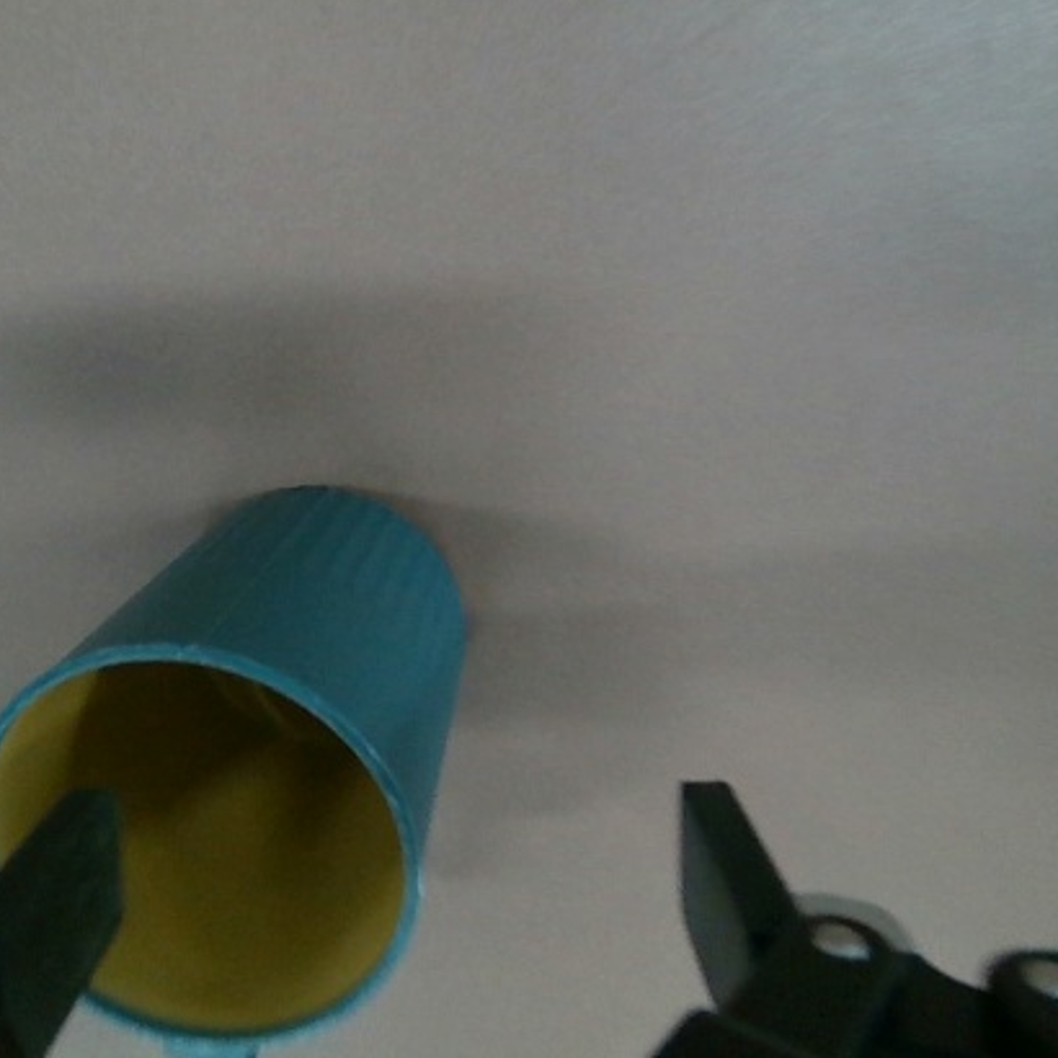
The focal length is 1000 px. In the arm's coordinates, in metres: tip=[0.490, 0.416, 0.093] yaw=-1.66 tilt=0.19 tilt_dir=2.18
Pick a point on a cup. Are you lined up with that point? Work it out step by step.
Cup: at (256, 878)
Spot straight below the gripper: (404, 793)
Offset right in the image ≈ -0.038 m
Offset up in the image ≈ -0.041 m
Image right, in the arm's axes = (cos(yaw), sin(yaw)) = (cos(-1.66), sin(-1.66)) = (-0.089, -0.996)
Image up, in the arm's axes = (-sin(yaw), cos(yaw)) = (0.996, -0.089)
Move = offset right × image right + offset up × image up = -0.038 × (-0.089, -0.996) + (-0.041) × (0.996, -0.089) = (-0.037, 0.041) m
Target = tip + move = (0.490, 0.416) + (-0.037, 0.041) = (0.453, 0.457) m
Distance to move = √((-0.037)² + 0.041²) = 0.055 m
Lined up (within 0.02 m)? 0.055 ≥ 0.02, so no
